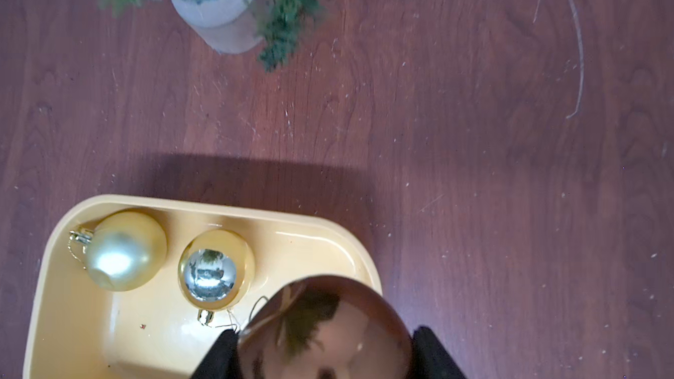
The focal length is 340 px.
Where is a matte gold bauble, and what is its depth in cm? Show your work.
Position in the image: (124, 251)
Edges: (99, 224), (151, 277)
Span in the image = sqrt((151 - 99)^2 + (277 - 224)^2) = 74 px
True span ≈ 5.3 cm
Distance = focal length * true span / span in the image = 340 * 5.3 / 74 = 24.4 cm
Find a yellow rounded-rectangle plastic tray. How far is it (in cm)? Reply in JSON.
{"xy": [40, 329], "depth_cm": 24.7}
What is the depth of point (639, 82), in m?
0.278
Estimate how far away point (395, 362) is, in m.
0.075
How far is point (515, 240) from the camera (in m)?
0.276
